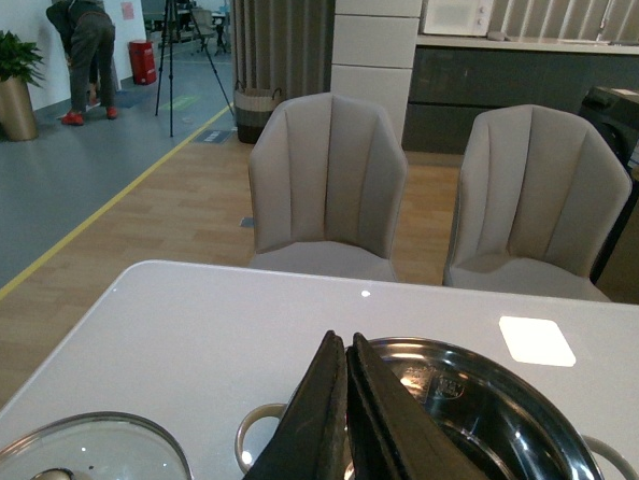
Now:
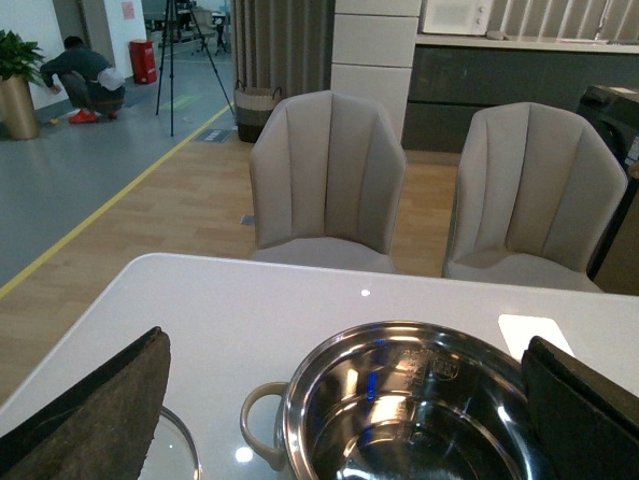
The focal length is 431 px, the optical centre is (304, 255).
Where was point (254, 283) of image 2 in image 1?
[252, 292]
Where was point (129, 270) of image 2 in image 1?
[124, 278]
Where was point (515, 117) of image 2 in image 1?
[518, 120]
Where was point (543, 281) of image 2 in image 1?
[546, 286]
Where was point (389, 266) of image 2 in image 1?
[390, 271]
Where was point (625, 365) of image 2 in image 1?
[634, 378]
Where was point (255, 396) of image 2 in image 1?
[252, 418]
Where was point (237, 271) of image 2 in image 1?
[234, 279]
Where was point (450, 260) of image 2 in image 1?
[451, 265]
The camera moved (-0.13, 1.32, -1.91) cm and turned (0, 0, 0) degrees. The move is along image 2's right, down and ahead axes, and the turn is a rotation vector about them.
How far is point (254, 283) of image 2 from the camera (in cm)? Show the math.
Match in image 1: (252, 292)
Lens distortion: small
Without the rotation = (252, 292) rotated by (0, 0, 0) degrees = (252, 292)
Shift in y = 292 - 283 = 9 px, too small to triangulate
Depth by eye ≈ 75.9 cm
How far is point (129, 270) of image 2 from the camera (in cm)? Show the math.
Match in image 1: (124, 278)
Lens distortion: small
Without the rotation = (124, 278) rotated by (0, 0, 0) degrees = (124, 278)
Shift in y = 278 - 270 = 8 px, too small to triangulate
Depth by eye ≈ 77.6 cm
